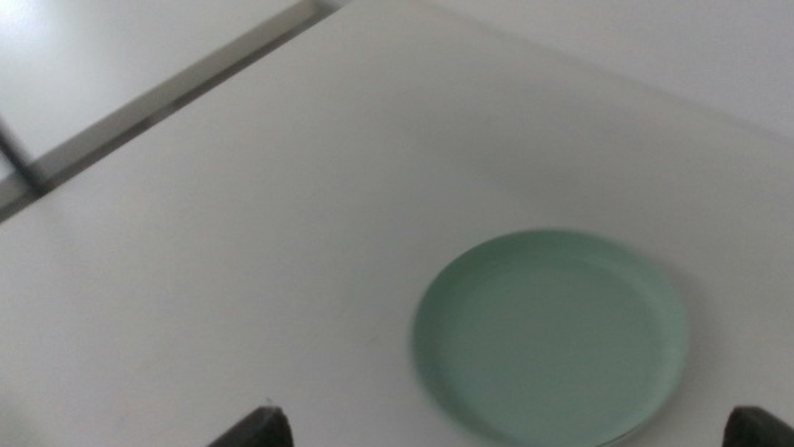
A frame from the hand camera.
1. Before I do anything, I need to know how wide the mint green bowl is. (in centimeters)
18.3 cm.
